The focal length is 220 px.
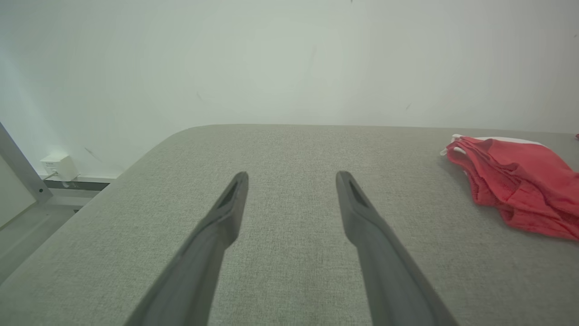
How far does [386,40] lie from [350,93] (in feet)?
0.484

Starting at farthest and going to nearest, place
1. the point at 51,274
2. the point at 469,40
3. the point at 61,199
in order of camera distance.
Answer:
the point at 61,199 > the point at 469,40 > the point at 51,274

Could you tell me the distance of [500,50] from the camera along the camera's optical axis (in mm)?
518

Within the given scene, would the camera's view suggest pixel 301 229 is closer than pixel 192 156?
Yes

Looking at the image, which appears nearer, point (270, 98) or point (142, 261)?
point (142, 261)

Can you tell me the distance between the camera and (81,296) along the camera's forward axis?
0.188m

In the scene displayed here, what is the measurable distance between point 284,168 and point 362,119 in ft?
1.336

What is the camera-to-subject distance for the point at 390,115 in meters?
0.625

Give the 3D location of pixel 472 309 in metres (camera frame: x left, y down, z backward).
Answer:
(-0.148, 0.112, -0.171)

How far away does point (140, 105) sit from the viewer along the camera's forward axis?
0.658 metres

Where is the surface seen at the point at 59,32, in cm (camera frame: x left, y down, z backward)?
(65.1, -39.7, -56.7)

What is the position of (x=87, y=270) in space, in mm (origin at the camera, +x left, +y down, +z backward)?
(203, 97, -208)

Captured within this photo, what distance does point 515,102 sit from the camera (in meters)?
0.576

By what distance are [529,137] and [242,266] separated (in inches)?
23.24

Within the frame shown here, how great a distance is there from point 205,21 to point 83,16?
346 mm

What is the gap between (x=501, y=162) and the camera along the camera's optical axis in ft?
0.762

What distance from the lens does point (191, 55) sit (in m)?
0.578

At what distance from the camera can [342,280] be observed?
19.5 cm

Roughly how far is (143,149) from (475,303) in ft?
2.893

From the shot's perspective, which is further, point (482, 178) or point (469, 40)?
point (469, 40)

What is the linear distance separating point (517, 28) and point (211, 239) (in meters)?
0.805

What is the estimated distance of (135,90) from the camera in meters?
0.636

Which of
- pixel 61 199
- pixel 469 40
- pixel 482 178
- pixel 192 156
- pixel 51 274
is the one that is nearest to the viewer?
pixel 51 274
